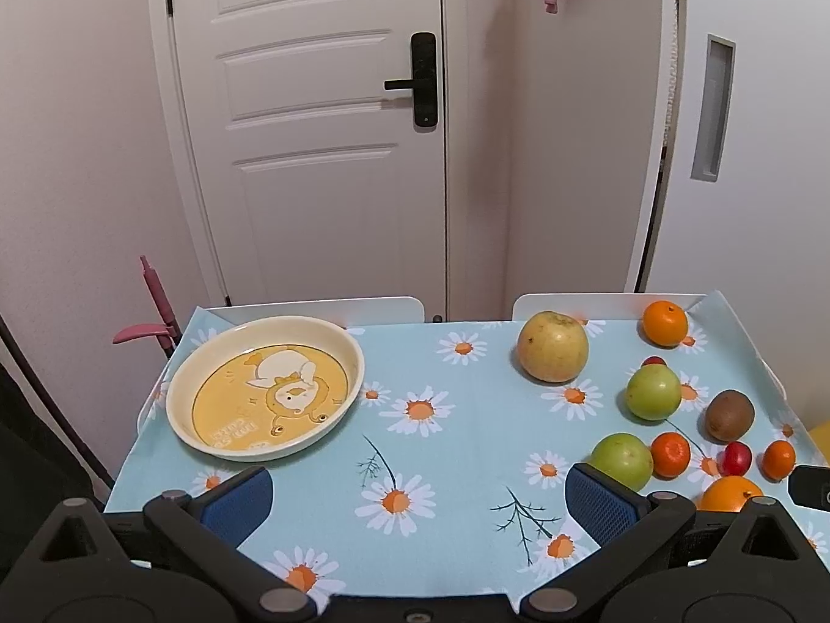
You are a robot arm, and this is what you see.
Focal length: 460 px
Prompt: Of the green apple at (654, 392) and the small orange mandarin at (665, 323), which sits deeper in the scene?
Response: The small orange mandarin

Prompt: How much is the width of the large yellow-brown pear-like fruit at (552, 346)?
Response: About 7.4 centimeters

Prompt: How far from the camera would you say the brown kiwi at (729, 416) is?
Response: About 36.6 centimeters

